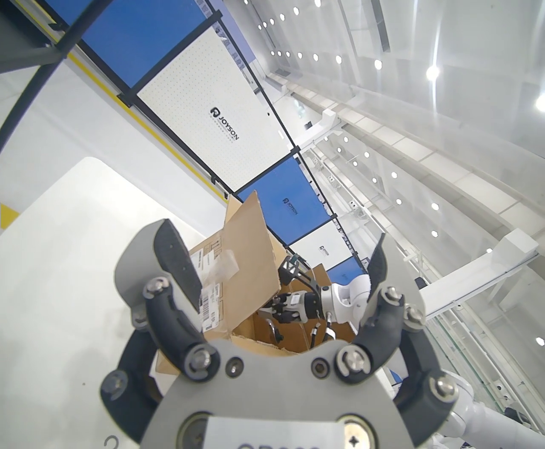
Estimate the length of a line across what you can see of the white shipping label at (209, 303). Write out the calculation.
Actual size ≈ 7.3 cm
Opposite edges: (209, 330), (210, 286)
Size in pixels = √((210 − 209)² + (330 − 286)²) = 44 px
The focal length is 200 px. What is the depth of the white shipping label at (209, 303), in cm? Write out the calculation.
Distance = focal length × actual size ÷ size in pixels = 200 × 7.3 ÷ 44 = 33.2 cm
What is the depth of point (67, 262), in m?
0.296
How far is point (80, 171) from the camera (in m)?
0.393
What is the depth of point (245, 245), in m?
0.356
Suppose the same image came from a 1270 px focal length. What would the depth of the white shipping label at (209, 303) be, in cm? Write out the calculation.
Distance = focal length × actual size ÷ size in pixels = 1270 × 7.3 ÷ 44 = 210.7 cm
